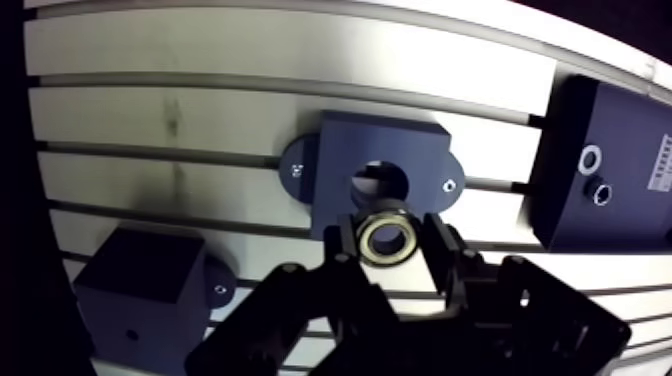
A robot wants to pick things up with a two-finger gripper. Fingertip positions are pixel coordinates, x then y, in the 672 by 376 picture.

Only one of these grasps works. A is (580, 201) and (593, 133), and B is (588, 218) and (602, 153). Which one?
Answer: B

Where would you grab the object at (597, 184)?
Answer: [[580, 210], [609, 165]]

